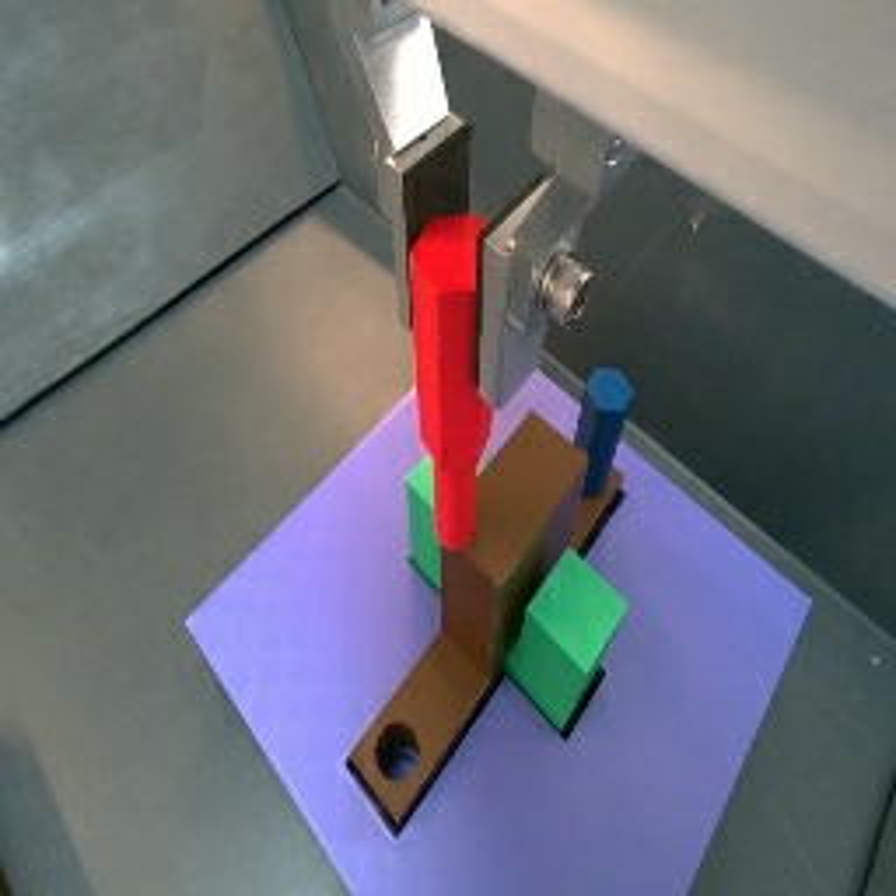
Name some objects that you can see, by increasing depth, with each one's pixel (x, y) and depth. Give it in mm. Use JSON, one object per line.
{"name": "brown block", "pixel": [530, 491], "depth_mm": 217}
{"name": "green block", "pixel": [575, 614], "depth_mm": 220}
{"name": "brown block", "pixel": [425, 719], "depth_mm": 244}
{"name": "green block", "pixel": [425, 551], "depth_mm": 271}
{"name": "purple square sheet", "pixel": [327, 617], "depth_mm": 277}
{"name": "brown block", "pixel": [593, 512], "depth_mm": 289}

